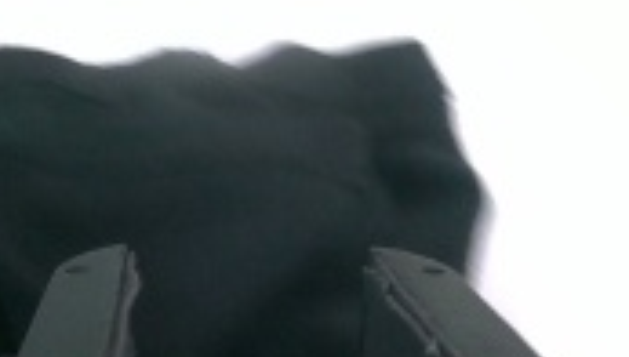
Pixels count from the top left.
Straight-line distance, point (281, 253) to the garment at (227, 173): 2.6 cm.
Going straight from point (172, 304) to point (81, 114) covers 6.4 cm.
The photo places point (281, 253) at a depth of 18.9 cm.
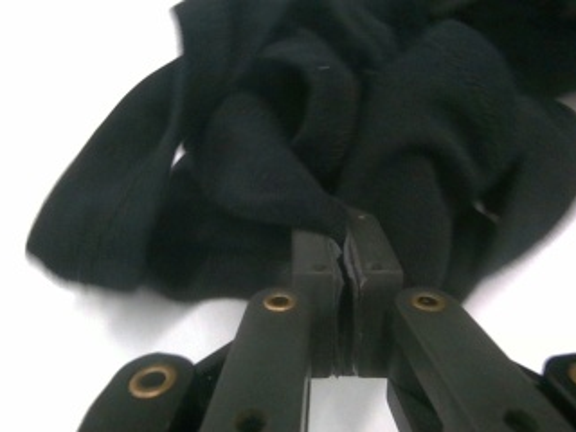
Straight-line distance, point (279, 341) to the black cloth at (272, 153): 7.4 cm.
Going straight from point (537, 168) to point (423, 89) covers 5.8 cm.
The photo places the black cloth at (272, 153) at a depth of 12.4 cm.
